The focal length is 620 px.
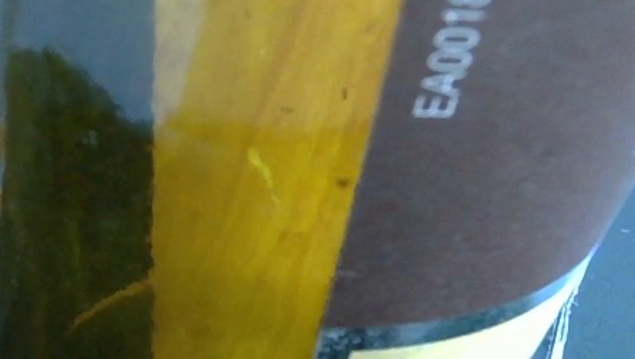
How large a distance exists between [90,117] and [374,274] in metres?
0.03

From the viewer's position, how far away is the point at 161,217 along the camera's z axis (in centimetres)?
5.0

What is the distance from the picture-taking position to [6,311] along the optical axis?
59 millimetres

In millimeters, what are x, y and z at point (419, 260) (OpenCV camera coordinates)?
(9, 7, 54)

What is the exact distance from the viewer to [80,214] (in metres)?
0.05

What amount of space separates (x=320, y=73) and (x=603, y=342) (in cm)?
35.6

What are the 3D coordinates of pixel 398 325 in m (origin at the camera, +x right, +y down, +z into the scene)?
(0.007, 0.013, 0.057)

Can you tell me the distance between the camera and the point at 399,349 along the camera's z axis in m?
0.06

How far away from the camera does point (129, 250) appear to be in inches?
2.04

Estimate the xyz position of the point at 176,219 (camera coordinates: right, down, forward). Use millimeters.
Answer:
(-12, 3, 50)

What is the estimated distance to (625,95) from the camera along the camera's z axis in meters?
0.06

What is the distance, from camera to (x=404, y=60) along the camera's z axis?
0.05 m

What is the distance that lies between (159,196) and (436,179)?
0.074ft

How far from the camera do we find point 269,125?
0.05 metres

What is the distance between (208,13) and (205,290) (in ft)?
0.08

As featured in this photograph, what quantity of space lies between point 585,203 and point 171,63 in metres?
0.04

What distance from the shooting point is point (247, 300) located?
5.3 cm

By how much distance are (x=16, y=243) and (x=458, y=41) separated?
0.138 feet
